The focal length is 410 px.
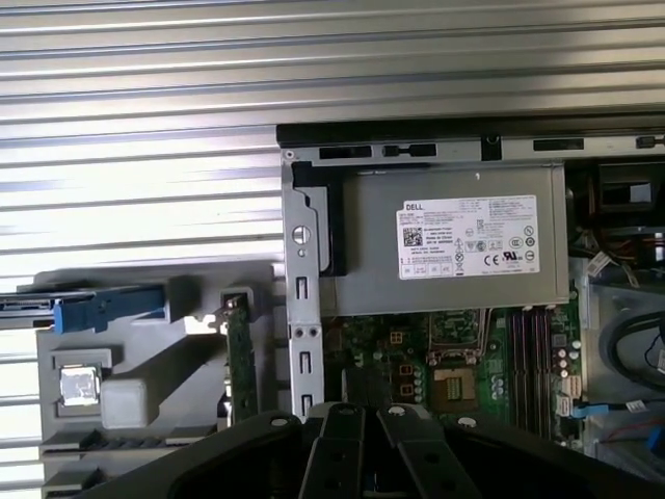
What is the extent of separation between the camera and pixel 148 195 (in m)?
0.377

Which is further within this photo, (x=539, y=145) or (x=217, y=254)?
(x=217, y=254)

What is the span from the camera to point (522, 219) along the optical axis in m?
0.224

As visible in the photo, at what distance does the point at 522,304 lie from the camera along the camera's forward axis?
0.225 metres

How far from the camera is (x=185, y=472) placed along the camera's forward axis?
0.275 ft

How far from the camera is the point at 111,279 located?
1.237 ft

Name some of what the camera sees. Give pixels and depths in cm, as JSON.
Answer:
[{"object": "green motherboard", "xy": [379, 344], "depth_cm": 36.1}]

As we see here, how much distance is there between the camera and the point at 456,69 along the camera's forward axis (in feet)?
1.224

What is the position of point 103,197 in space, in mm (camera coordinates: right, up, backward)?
(-213, 53, -377)

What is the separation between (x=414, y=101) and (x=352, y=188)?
195 millimetres

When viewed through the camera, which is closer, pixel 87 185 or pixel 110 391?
pixel 110 391

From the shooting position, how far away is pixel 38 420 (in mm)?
377

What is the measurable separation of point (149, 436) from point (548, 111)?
1.543 ft

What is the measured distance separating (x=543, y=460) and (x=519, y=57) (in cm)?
38.2

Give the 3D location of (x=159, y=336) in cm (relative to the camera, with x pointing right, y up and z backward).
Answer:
(-15.8, -7.5, -37.1)

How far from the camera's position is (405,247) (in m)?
0.223

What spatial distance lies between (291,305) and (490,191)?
0.124m
